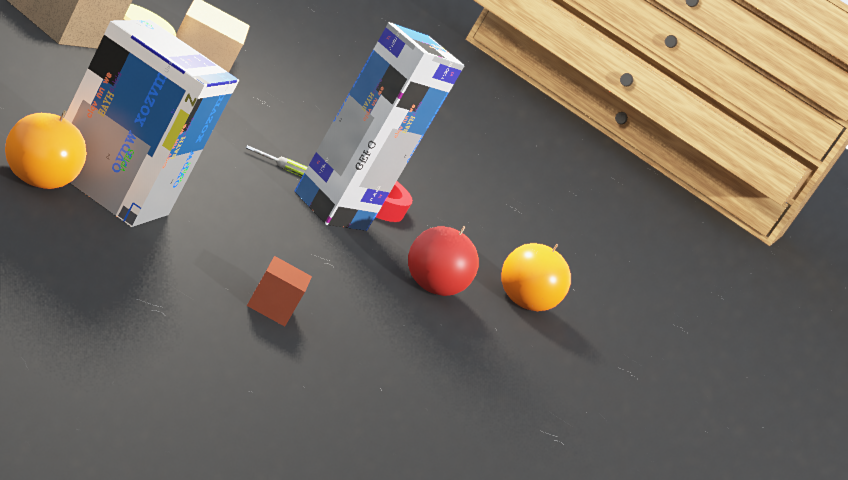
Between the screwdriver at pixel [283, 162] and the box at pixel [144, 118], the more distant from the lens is the screwdriver.
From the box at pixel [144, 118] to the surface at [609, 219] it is 3.7 ft.
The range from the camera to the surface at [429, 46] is 4.4 ft.
